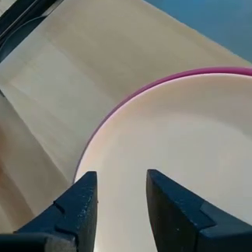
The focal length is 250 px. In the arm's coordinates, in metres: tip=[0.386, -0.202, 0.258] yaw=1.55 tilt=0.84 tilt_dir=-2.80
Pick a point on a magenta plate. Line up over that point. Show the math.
Magenta plate: at (155, 84)
Going straight down, the gripper lands at: (164, 212)
Error right in the picture ≈ 0.010 m (measured in the arm's xy plane; from this camera angle, the point appears left of the landing spot)
Error up in the picture ≈ 0.093 m
Picture right, in the arm's axes = (cos(yaw), sin(yaw)) = (cos(1.55), sin(1.55)) = (0.021, 1.000)
Picture up, in the arm's axes = (-sin(yaw), cos(yaw)) = (-1.000, 0.021)
Move = error right · picture right + error up · picture up = 0.010 · (0.021, 1.000) + 0.093 · (-1.000, 0.021) = (-0.093, 0.012) m
Target = tip + move = (0.386, -0.202) + (-0.093, 0.012) = (0.293, -0.190) m
Distance to move = √((-0.093)² + 0.012²) = 0.094 m
Lined up to begin with (within 0.02 m)? 0.094 ≥ 0.02, so no
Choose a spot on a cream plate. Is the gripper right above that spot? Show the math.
Cream plate: at (218, 138)
Going straight down, the gripper lands at: (164, 212)
Error right in the picture ≈ 0.048 m
Error up in the picture ≈ 0.047 m
Picture right, in the arm's axes = (cos(yaw), sin(yaw)) = (cos(1.55), sin(1.55)) = (0.021, 1.000)
Picture up, in the arm's axes = (-sin(yaw), cos(yaw)) = (-1.000, 0.021)
Move = error right · picture right + error up · picture up = 0.048 · (0.021, 1.000) + 0.047 · (-1.000, 0.021) = (-0.046, 0.049) m
Target = tip + move = (0.386, -0.202) + (-0.046, 0.049) = (0.340, -0.153) m
Distance to move = √((-0.046)² + 0.049²) = 0.067 m
Lined up (within 0.02 m)? 0.067 ≥ 0.02, so no
